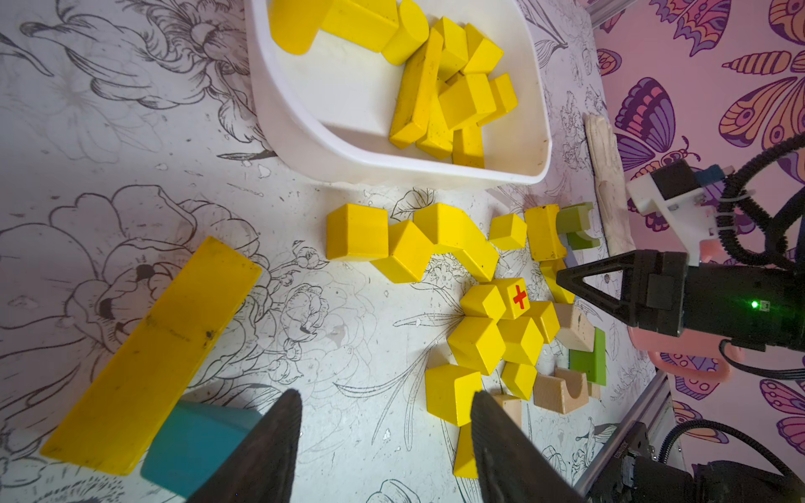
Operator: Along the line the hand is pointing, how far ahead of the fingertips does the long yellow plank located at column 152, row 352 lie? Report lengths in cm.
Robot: roughly 2.5 cm
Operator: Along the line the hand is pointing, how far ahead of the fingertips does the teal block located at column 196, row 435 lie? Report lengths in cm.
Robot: roughly 1.3 cm
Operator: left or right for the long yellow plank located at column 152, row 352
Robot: left
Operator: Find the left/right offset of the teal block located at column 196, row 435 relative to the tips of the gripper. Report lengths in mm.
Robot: 84 mm left
